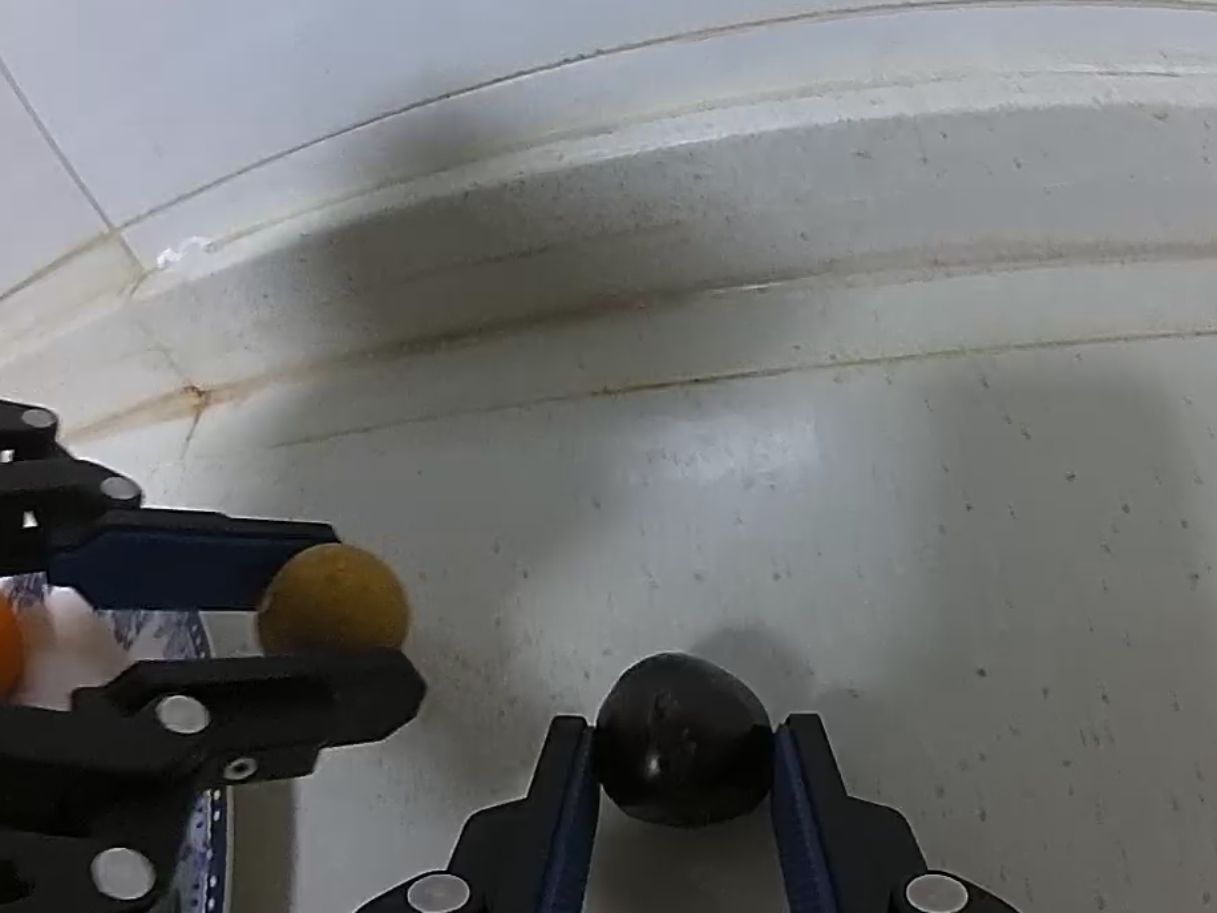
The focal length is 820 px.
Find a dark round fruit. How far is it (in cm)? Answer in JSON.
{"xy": [683, 747], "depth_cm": 10.7}
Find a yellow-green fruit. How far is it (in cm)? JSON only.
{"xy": [336, 592], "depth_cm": 13.1}
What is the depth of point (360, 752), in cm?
14.7
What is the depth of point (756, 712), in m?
0.117
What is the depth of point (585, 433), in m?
0.180
